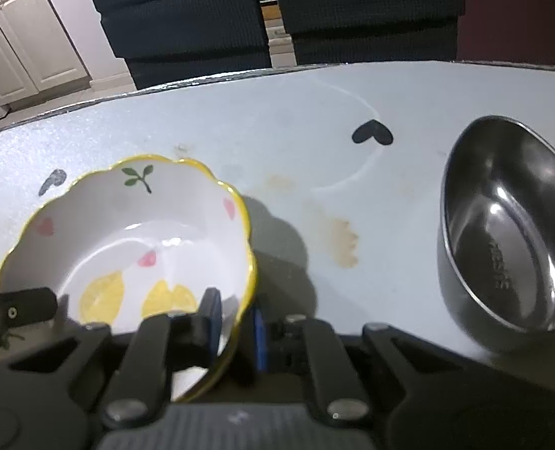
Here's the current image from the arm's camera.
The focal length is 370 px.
Which is farther out, the surface at 343,102 or the surface at 111,122?
The surface at 111,122
What distance is the surface at 320,118 from the camera at?
About 25.8 cm
How much farther from the viewer is the surface at 68,71 than the surface at 275,171?
About 163.8 cm
Estimate the distance from the camera to the surface at 492,176.
About 17.5 cm
Depth reading at the surface at 299,202?
About 21.6 cm
